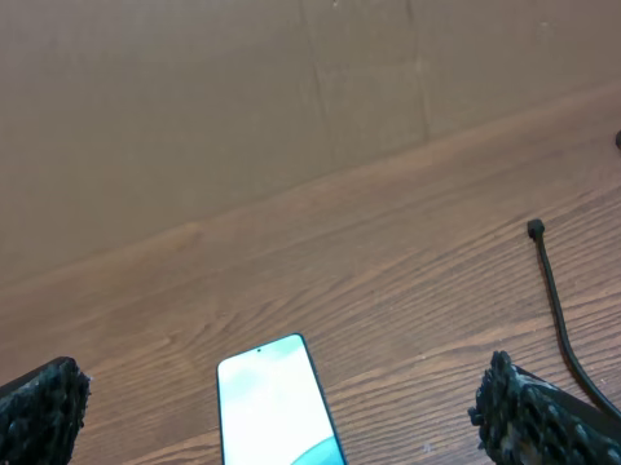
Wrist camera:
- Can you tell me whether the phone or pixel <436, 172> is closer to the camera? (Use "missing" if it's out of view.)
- the phone
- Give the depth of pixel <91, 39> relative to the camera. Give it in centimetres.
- 49.8 cm
